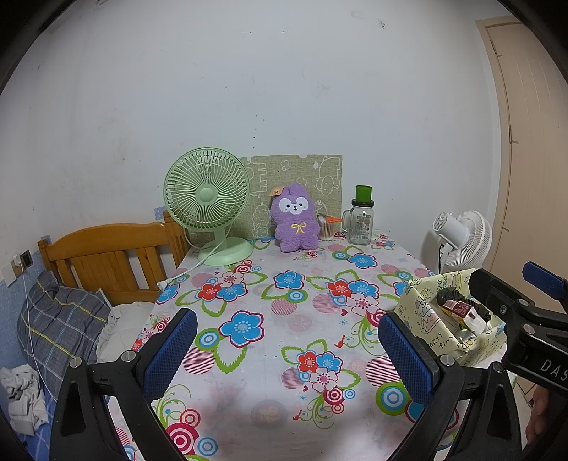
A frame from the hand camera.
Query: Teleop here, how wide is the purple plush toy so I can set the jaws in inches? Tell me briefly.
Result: Something like 5.0 inches.
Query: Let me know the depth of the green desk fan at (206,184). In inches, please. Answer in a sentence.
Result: It's roughly 18.4 inches from the lens.
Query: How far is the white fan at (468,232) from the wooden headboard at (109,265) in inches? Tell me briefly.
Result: Close to 59.3 inches.
